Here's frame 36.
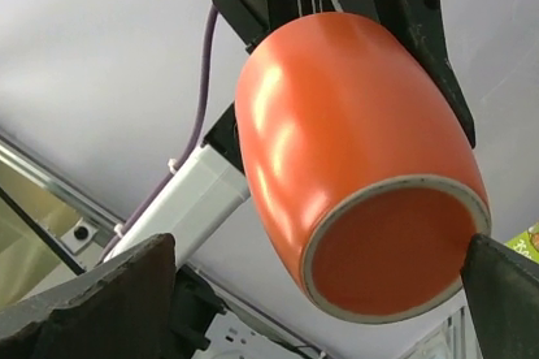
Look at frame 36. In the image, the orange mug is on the right.
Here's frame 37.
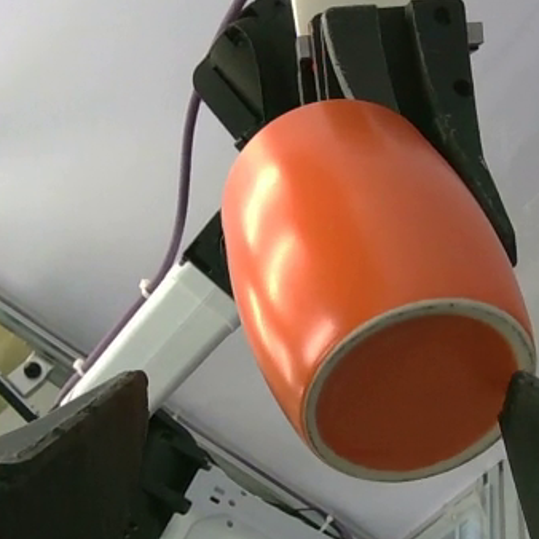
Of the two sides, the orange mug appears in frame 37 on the right.
